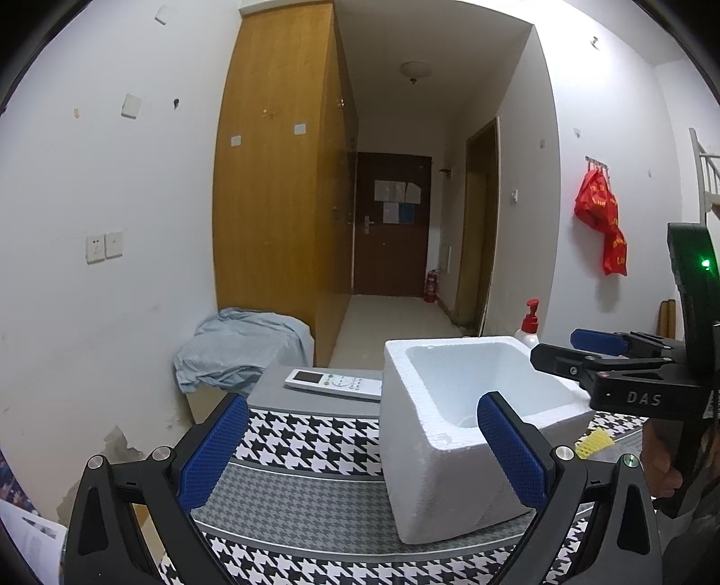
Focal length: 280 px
Between the spot at <339, 230> and the spot at <347, 299>, the nearer to the camera turns out to be the spot at <339, 230>.
A string stretched from the spot at <207, 158> to the spot at <347, 299> would measure 2.30 m.
The camera is separated from the spot at <352, 215> by 3.37 m.
The spot at <381, 133> sits 3.25 m from the camera.
The spot at <577, 249> is at a depth of 1.14 m.
